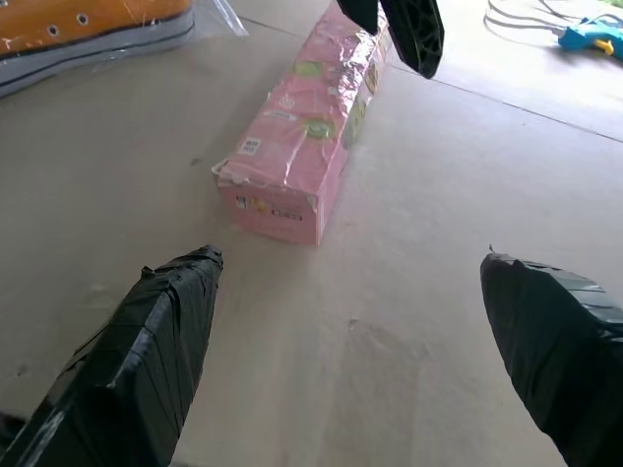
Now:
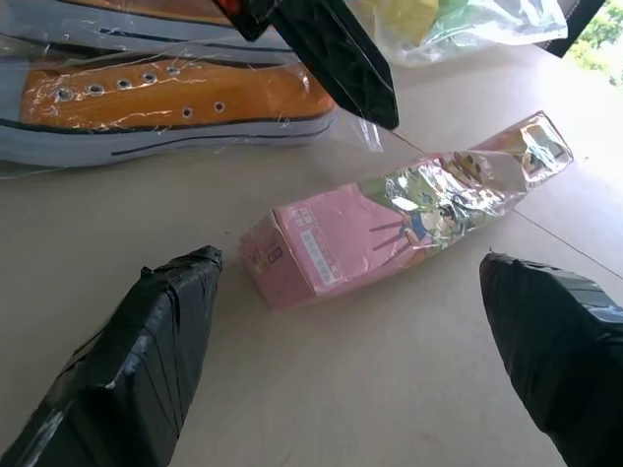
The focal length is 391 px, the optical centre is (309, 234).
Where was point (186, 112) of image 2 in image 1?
[52, 30]
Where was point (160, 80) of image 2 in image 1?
[14, 1]
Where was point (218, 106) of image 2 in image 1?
[82, 19]
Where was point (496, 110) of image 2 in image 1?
out of view
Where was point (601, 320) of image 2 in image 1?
on the gripper
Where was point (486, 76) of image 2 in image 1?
out of view
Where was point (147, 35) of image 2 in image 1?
out of view
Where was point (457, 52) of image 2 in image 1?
out of view
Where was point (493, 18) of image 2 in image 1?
out of view
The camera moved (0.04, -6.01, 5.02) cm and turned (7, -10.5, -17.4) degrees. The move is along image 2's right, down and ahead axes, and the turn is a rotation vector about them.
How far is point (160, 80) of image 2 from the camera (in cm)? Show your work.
Match in image 1: (14, 1)
Lens distortion: small
Without the rotation = (14, 1) rotated by (-7, 10.5, 17.4) degrees = (188, 24)
Shift in y = 24 - 80 = -56 px
Pixels from centre = 24 - 234 = -210 px
Depth = (focal length * move down - pixels from centre * move ahead) / shift = (391 * (-6.01) - (-210) * 5.02) / (-56) = (-2349.91 - (-1054.2)) / (-56) = -1295.71 / (-56) = 23.1 cm
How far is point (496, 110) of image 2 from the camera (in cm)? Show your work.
Match in image 1: out of view, so can't triangulate
Estimated depth ≈ 37.0 cm
